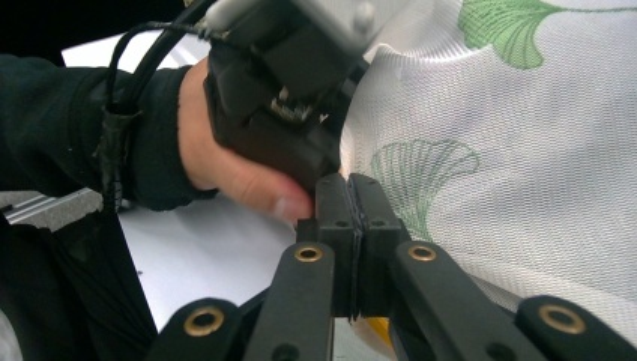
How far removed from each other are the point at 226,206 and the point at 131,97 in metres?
0.109

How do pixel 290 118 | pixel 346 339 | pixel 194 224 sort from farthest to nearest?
pixel 194 224 > pixel 346 339 > pixel 290 118

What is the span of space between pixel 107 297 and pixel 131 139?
0.667ft

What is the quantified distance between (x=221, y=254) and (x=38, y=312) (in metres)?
0.180

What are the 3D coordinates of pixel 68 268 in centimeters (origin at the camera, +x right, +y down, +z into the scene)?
(-23.8, 8.4, 30.9)

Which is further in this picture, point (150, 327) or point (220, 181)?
point (150, 327)

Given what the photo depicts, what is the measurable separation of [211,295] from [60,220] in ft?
3.991

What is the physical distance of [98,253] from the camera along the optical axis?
32.3cm

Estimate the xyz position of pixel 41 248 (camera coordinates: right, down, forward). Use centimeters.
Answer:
(-27.0, 6.7, 31.6)

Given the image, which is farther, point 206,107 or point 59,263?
point 59,263

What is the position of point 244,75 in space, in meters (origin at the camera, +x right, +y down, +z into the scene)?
(-0.028, -0.039, 0.122)

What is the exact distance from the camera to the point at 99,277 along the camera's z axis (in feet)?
1.010

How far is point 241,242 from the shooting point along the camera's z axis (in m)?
0.230

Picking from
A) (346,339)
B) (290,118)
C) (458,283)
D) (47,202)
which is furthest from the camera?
(47,202)

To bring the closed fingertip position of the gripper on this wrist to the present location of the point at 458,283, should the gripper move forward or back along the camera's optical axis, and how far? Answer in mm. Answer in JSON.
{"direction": "back", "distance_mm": 53}

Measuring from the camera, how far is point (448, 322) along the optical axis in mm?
50

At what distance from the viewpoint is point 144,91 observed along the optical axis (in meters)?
0.169

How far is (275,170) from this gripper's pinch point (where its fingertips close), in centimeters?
4.2

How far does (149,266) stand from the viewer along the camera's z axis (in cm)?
21.8

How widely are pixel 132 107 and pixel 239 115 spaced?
0.254 ft

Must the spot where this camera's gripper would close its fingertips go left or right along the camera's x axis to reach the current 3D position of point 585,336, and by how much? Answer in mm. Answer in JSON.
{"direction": "right", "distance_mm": 32}

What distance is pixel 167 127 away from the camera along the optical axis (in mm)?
163

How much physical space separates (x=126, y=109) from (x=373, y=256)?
15.2 cm

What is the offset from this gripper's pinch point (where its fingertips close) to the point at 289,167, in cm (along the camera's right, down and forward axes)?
(-2.1, -1.2, 2.7)

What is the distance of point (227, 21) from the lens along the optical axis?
0.113 metres

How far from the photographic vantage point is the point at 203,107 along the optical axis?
0.485 feet

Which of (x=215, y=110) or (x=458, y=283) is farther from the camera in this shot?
(x=215, y=110)
